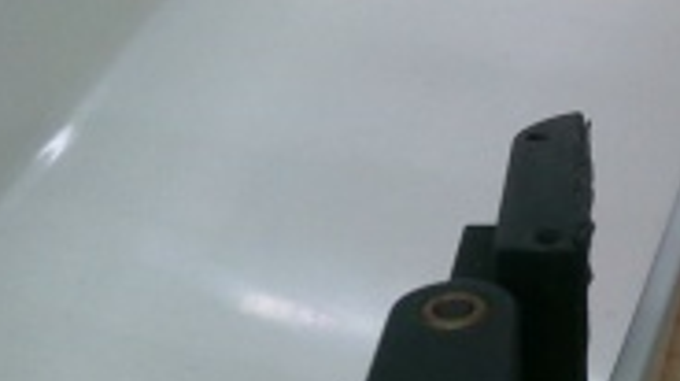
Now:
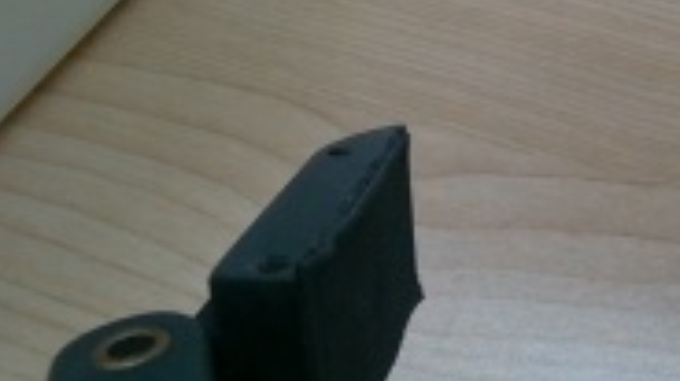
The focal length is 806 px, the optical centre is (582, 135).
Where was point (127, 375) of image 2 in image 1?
on the gripper
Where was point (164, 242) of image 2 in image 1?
out of view
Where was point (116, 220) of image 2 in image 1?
out of view
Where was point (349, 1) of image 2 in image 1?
out of view
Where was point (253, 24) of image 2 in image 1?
out of view
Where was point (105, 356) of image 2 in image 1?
on the gripper
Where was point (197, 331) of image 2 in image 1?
on the gripper
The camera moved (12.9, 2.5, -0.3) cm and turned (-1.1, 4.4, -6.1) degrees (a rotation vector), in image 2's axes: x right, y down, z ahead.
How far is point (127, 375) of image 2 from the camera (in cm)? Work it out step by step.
Same point in image 1: it moves with the camera, so can't triangulate
Estimated depth ≈ 6.2 cm
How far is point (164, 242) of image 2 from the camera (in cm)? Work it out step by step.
Same point in image 1: out of view, so can't triangulate
Estimated depth ≈ 17.2 cm
